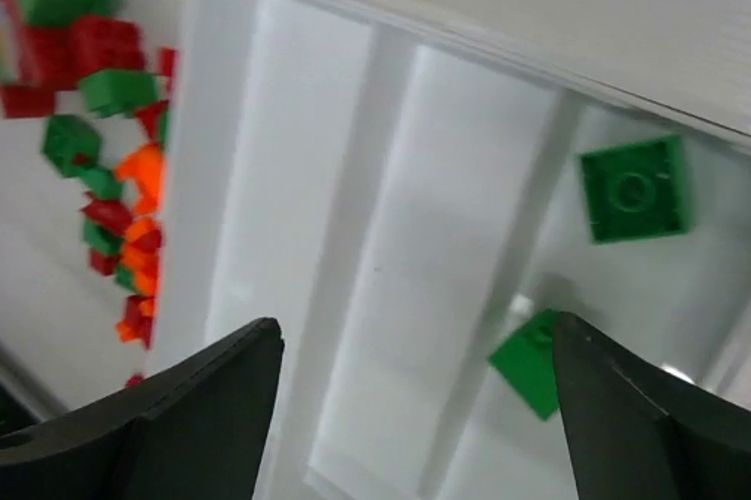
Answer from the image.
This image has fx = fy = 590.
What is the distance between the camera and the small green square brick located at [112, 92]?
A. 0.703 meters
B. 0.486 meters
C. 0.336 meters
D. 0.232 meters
C
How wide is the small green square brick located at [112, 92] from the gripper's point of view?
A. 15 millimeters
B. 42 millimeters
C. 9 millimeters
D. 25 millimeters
D
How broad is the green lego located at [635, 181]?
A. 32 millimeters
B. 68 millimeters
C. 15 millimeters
A
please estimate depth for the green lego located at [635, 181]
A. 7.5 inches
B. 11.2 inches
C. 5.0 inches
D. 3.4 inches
A
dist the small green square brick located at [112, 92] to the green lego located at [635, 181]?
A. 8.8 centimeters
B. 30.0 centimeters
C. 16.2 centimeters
B
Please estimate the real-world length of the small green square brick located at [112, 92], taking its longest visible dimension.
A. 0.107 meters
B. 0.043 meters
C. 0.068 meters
B
